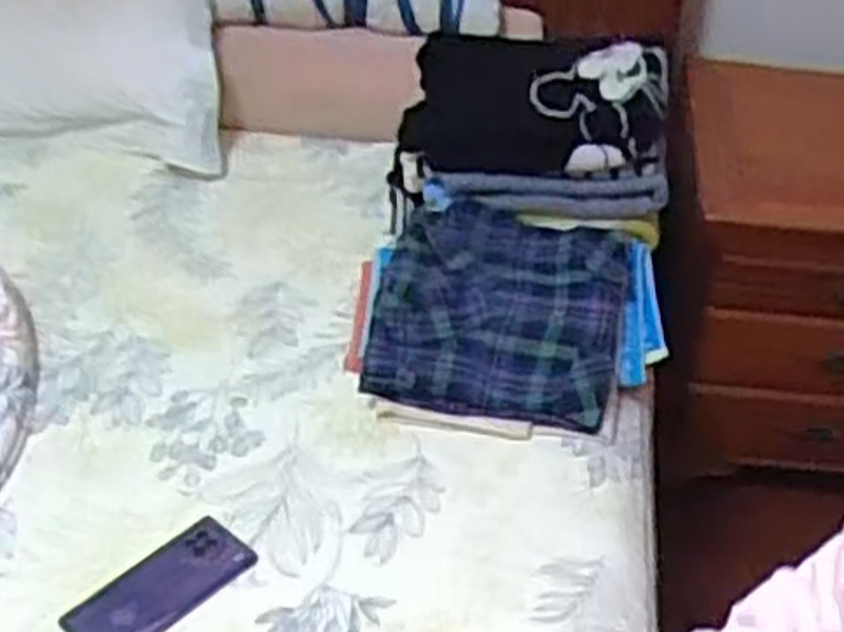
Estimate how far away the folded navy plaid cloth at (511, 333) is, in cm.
123.8
